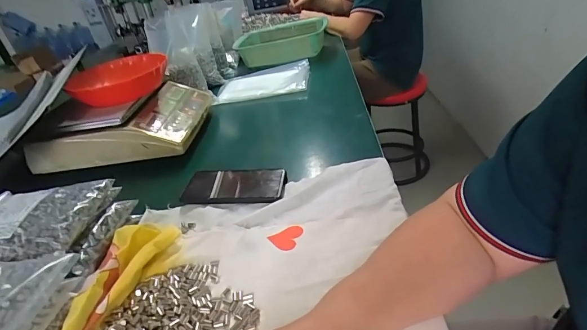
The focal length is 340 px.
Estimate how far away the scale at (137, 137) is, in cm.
76.3
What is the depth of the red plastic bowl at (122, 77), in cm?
75.3
